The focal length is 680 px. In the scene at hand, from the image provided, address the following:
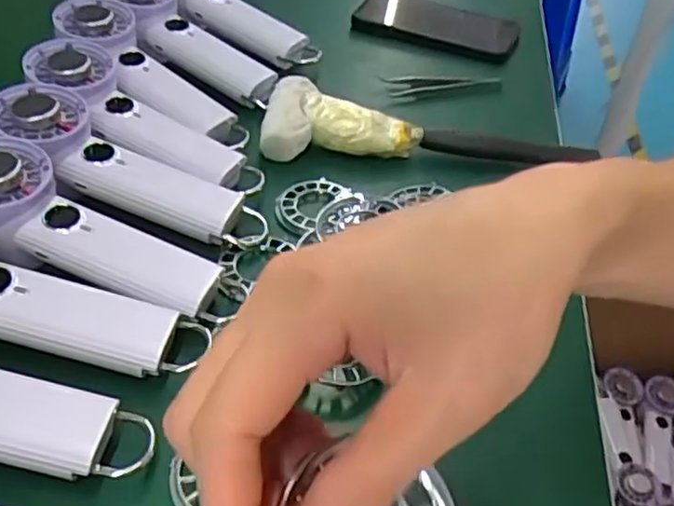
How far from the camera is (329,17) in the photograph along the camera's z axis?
1.081m

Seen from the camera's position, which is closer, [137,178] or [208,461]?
[208,461]

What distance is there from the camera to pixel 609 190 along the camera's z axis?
0.215m

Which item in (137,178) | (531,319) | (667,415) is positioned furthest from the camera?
(667,415)

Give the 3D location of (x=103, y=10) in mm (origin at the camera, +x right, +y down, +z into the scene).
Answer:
(-188, -195, 537)

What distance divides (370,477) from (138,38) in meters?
0.499

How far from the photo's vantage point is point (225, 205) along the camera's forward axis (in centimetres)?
46.0

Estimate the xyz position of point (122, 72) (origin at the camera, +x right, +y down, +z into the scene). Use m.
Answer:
(-0.169, -0.142, 0.525)

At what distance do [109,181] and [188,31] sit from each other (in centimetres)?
20.6

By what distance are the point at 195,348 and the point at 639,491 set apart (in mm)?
882

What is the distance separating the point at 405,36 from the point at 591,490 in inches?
19.54

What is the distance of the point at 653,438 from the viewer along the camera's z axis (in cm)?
117.4

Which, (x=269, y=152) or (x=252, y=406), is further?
(x=269, y=152)

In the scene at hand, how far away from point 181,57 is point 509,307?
1.593ft

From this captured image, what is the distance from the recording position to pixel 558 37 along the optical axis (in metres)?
1.969

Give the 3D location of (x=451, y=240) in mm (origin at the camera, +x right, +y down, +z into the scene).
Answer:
(30, -3, 181)

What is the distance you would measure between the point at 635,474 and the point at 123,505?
923 millimetres

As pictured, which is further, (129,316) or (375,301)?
(129,316)

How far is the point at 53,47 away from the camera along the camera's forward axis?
1.604 ft

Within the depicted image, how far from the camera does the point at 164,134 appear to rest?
48.0 centimetres

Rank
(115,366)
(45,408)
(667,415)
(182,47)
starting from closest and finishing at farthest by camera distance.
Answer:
(45,408), (115,366), (182,47), (667,415)

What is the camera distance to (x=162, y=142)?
474 millimetres

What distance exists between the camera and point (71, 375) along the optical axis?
0.344 meters
